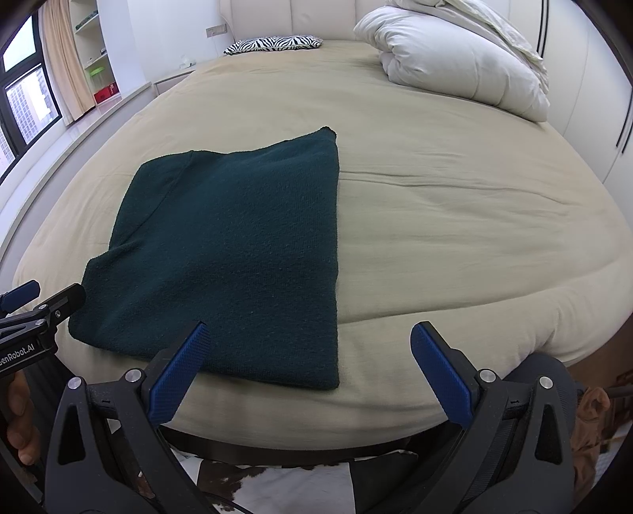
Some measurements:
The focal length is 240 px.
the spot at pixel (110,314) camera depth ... 15.5 cm
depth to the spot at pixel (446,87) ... 47.1 cm
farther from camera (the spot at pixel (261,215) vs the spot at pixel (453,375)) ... The spot at pixel (261,215)
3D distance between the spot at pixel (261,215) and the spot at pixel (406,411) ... 19.0 cm
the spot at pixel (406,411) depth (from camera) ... 13.8 cm
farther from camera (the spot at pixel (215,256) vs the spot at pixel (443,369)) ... The spot at pixel (215,256)
